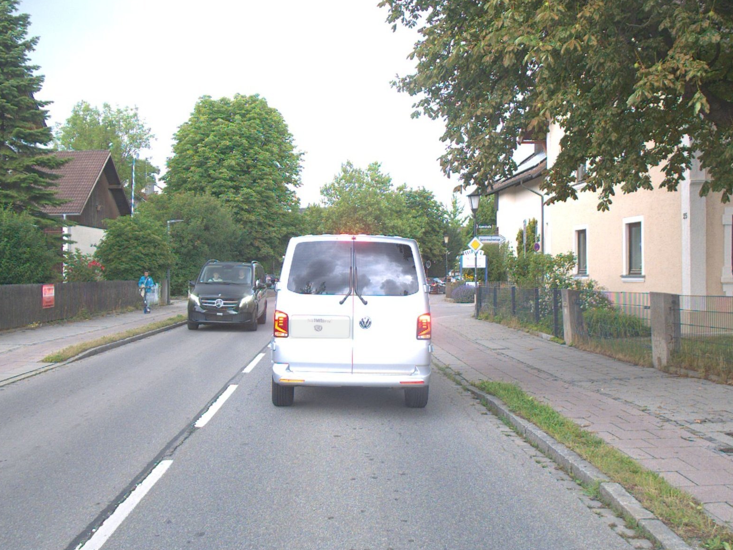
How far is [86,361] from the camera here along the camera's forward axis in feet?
43.7

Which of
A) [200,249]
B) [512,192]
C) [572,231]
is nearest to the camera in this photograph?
[572,231]

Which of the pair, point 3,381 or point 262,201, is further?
point 262,201

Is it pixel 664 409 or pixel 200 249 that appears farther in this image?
pixel 200 249

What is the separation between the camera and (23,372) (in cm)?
1172

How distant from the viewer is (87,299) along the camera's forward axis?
23624 mm

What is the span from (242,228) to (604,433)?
48.3 meters

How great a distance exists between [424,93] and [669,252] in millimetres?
9692

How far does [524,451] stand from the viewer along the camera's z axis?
22.8 feet

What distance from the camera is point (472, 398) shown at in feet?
32.3

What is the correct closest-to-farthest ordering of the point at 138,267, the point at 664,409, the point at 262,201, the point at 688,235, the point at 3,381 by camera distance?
1. the point at 664,409
2. the point at 3,381
3. the point at 688,235
4. the point at 138,267
5. the point at 262,201

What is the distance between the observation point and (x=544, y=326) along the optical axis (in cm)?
1859

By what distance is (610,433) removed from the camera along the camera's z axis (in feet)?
23.2

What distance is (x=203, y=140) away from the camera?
56395 millimetres

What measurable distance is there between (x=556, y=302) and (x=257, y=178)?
40.4 meters

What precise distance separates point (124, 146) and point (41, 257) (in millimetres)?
32771

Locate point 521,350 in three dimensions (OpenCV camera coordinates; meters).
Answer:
(3.11, 1.45, 15.36)

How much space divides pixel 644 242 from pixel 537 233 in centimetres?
2569

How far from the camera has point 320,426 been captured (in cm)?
785

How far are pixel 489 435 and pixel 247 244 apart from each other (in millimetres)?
47937

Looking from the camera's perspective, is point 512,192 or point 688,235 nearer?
point 688,235

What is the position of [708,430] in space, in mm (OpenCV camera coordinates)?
(3139, 1358, 7101)

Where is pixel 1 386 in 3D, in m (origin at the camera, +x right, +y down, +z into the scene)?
(-5.09, 1.48, 10.43)
